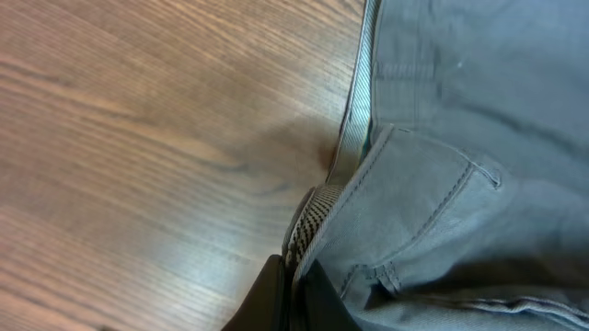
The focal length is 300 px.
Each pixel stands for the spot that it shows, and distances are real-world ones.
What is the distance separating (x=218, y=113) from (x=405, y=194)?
6.52 inches

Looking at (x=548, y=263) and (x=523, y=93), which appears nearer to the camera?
(x=523, y=93)

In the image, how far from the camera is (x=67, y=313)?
27.1 centimetres

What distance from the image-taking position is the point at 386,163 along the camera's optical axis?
0.793 feet

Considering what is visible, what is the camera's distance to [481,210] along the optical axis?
24.9cm

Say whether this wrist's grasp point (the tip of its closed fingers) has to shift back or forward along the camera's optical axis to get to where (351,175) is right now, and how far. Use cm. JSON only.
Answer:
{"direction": "forward", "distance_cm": 15.6}

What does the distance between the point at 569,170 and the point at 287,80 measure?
9.82 inches

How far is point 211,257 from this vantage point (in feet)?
0.868

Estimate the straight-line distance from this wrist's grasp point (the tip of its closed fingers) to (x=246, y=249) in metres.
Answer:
0.179

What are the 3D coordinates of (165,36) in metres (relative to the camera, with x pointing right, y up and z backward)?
(-0.103, 0.103, -0.234)

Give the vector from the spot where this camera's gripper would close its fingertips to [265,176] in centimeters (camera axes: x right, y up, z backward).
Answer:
(-2.5, 2.5, -15.8)

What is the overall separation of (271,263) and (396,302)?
212 mm

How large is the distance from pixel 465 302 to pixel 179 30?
0.329 m

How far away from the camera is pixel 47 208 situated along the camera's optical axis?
0.837ft

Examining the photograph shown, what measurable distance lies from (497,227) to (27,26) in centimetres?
41.7

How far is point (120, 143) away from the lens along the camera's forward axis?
24.7 cm

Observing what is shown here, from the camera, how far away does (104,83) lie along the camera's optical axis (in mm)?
239

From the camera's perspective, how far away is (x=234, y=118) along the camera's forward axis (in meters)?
0.245

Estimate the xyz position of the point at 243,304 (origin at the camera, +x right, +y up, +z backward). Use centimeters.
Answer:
(-1.1, -3.0, -6.3)

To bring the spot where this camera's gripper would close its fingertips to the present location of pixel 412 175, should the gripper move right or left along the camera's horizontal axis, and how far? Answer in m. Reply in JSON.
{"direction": "right", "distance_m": 0.096}

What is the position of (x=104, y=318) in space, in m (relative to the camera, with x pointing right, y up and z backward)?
(-0.177, -0.141, -0.273)

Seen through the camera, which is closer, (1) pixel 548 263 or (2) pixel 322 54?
(2) pixel 322 54

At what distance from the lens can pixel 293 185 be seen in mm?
255

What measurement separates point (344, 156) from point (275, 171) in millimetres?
59

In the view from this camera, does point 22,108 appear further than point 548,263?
No
